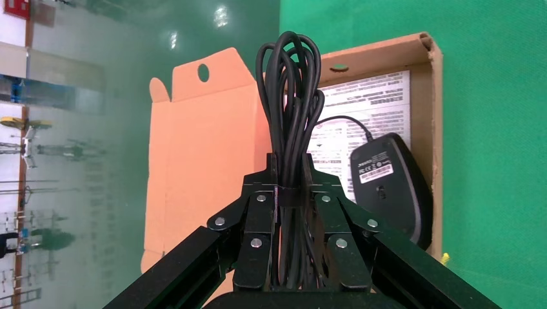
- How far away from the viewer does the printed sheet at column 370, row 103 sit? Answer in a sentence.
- Judging by eye, the printed sheet at column 370, row 103 is 26.0cm from the camera.
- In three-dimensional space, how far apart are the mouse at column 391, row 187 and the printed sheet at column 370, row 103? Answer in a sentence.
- The mouse at column 391, row 187 and the printed sheet at column 370, row 103 sit about 8.3cm from each other.
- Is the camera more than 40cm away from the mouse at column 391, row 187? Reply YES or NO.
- NO
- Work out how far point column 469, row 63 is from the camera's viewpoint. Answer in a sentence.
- The z-distance from the camera to point column 469, row 63 is 21.3cm.
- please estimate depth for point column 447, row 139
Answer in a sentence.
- In this image, the depth of point column 447, row 139 is roughly 22.2cm.
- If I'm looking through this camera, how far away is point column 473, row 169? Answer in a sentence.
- From the viewpoint of this photo, point column 473, row 169 is 21.0cm away.
